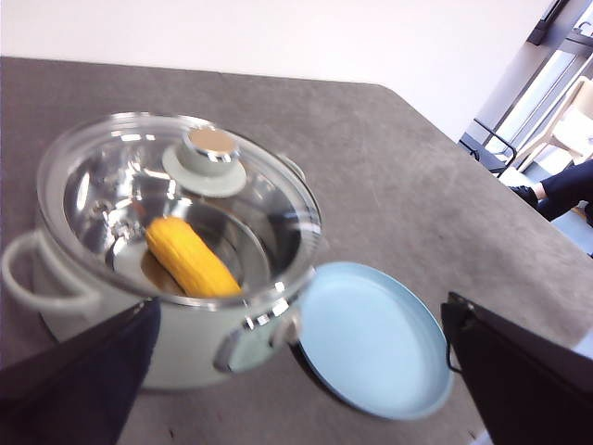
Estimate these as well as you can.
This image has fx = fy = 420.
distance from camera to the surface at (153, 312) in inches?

The camera is 4.0 in from the surface at (153, 312).

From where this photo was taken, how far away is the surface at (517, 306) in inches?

I'd estimate 25.9 in.

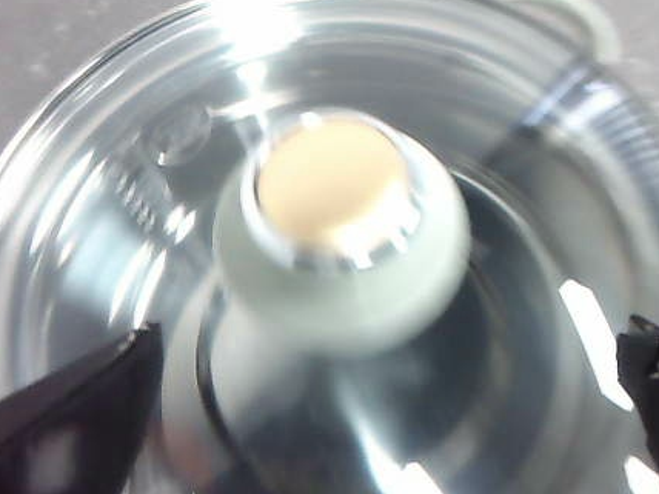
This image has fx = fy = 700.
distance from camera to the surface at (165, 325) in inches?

The camera is 11.9 in from the surface at (165, 325).

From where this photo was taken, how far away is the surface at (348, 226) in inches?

I'd estimate 6.8 in.

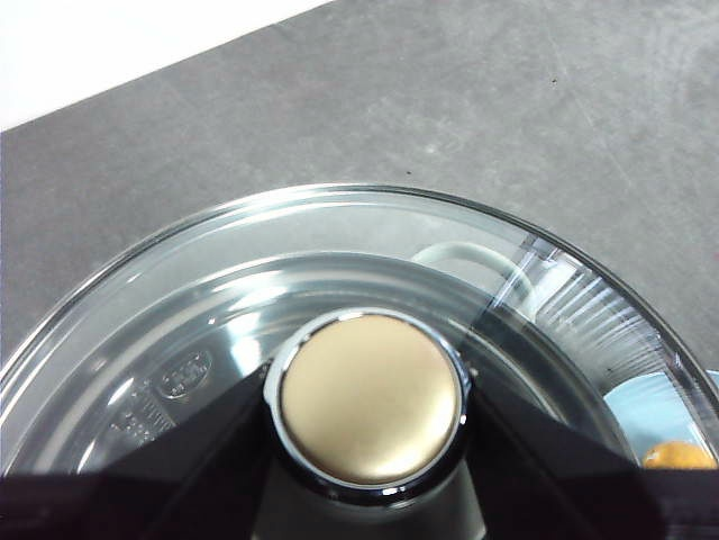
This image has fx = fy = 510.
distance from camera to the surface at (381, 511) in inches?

The camera is 3.7 in from the surface at (381, 511).

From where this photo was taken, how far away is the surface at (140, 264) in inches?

I'd estimate 7.1 in.

